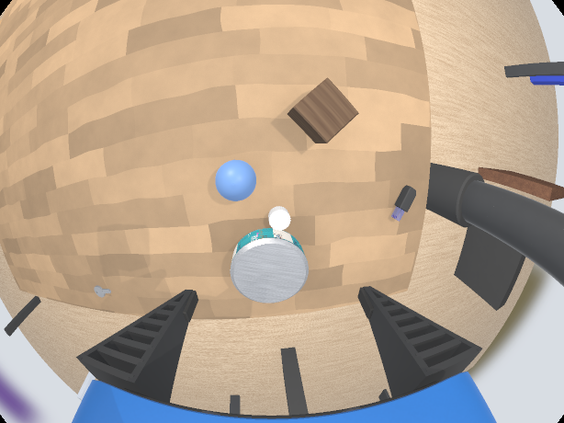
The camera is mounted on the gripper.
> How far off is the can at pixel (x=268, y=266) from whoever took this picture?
0.215 metres
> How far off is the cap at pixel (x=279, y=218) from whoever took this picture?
0.223 metres
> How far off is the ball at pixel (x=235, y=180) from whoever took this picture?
0.182 metres
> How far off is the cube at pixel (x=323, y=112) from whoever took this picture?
0.168 metres
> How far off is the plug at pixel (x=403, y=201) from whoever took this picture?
0.233 metres
